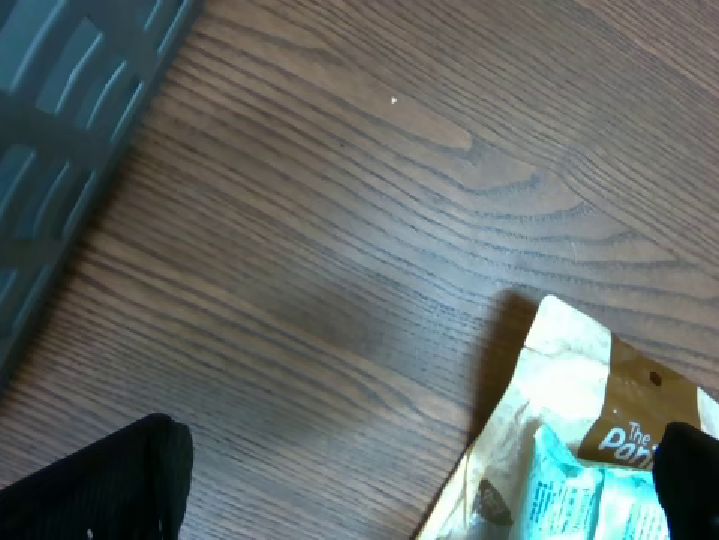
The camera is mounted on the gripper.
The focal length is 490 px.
**Question:** If I draw an arrow from the snack pouch at (x=590, y=390) to the gripper, does it point left or right?
**Answer:** Left.

**Question:** Is the gripper's right side, from the camera's view, the side facing the small teal tissue packet at (x=587, y=503)?
**Answer:** Yes.

**Question:** In the camera image, which side of the small teal tissue packet at (x=587, y=503), right or left, is the one farther from the gripper?
**Answer:** Right.

**Question:** Which of the snack pouch at (x=590, y=390) or the small teal tissue packet at (x=587, y=503) leaves more empty space between itself and the top of the image?
**Answer:** The small teal tissue packet.

